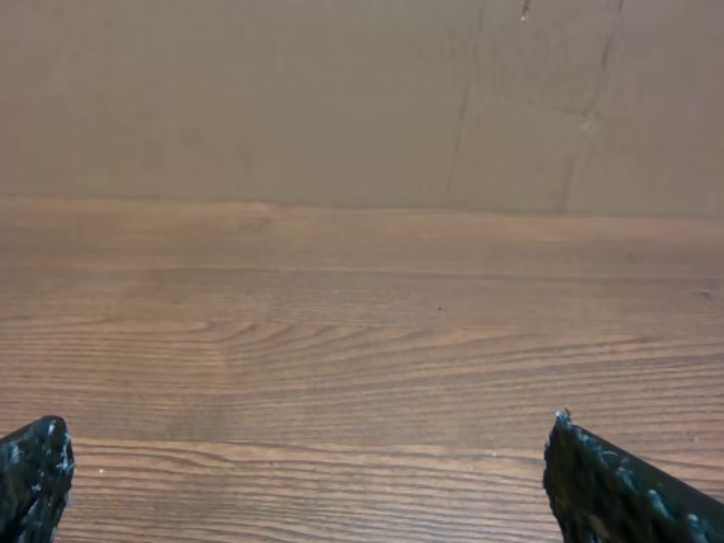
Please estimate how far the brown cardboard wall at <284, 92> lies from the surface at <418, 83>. I'd say 15.3 cm.
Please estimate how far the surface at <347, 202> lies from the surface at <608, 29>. I'd say 33.9 cm.
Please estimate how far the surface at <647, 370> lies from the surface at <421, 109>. I'd say 35.5 cm.
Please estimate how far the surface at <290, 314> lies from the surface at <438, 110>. I'd say 31.5 cm.
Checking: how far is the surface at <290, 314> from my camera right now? That's 41.3 cm.
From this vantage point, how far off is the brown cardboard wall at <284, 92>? 55.7 cm or so.
